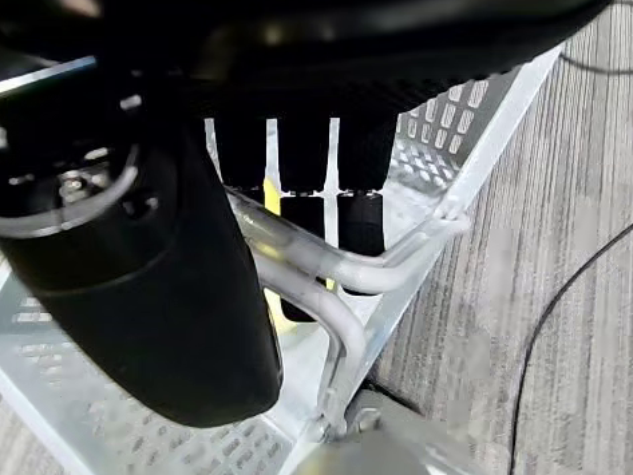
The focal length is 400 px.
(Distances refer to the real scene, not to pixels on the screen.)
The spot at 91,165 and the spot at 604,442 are 27.8 in apart.
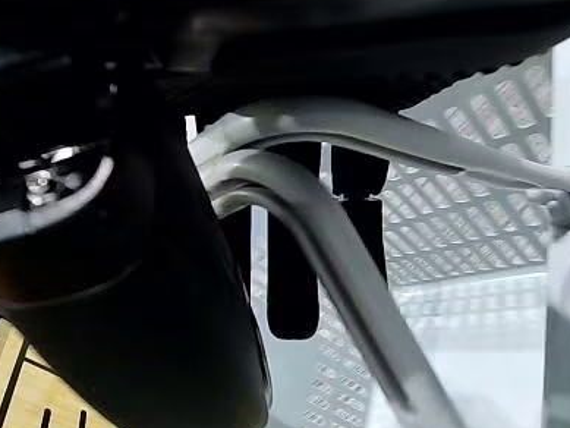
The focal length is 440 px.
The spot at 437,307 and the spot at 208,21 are 14.7 in apart.
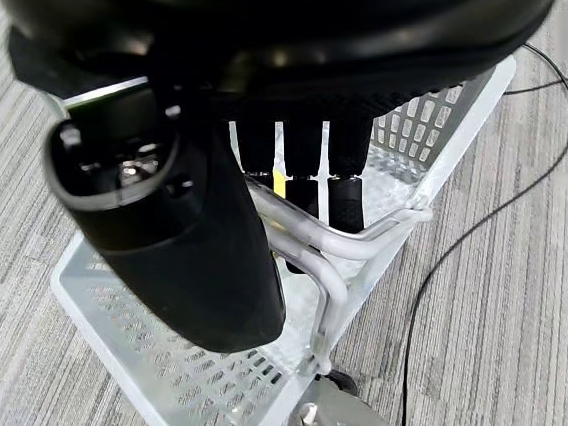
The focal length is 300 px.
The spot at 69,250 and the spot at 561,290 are 31.7 in apart.
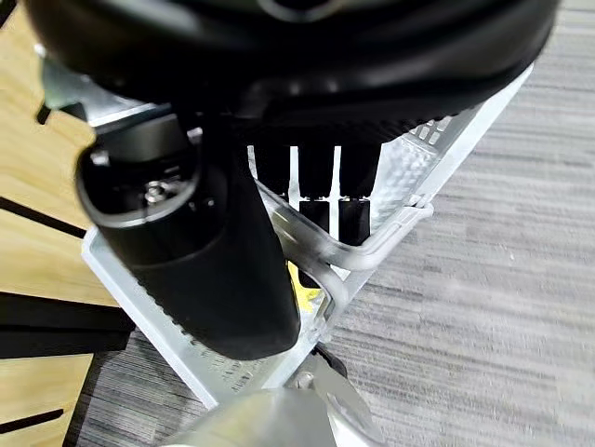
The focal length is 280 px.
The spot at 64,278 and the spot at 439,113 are 23.4 in apart.
